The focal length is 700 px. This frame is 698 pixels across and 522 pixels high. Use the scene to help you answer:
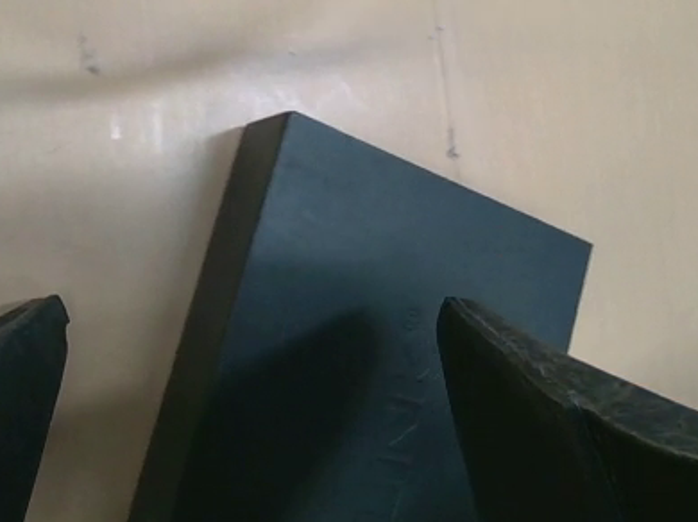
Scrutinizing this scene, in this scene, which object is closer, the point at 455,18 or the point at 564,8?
the point at 455,18

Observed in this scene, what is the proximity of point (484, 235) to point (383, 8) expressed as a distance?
67 millimetres

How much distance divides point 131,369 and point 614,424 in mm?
108

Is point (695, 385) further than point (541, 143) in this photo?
Yes

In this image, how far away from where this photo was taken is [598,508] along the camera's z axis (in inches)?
3.22

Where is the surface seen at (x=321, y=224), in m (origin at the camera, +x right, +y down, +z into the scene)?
(-0.006, -0.008, 0.153)

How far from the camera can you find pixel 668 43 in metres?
0.25

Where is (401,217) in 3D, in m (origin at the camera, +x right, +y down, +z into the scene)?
(0.012, -0.010, 0.163)

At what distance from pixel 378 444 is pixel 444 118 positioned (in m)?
0.09

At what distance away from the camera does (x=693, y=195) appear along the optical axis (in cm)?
25.8

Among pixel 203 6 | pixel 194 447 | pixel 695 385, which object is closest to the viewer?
pixel 194 447

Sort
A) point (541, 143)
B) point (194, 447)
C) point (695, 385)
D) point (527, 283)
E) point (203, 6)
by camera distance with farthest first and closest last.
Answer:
point (695, 385), point (541, 143), point (527, 283), point (203, 6), point (194, 447)

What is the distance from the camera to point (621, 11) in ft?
0.77

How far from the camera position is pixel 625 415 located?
0.09 m

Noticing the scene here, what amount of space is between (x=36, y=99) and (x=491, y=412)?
110mm

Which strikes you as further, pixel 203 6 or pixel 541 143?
pixel 541 143

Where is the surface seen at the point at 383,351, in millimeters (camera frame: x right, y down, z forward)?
(8, 20, 162)

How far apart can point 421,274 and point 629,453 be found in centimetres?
9.5

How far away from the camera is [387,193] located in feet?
0.53

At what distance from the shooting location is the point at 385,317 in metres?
0.16

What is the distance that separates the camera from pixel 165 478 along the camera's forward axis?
144 mm

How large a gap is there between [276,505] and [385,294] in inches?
2.04

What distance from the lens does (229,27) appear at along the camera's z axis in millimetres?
164
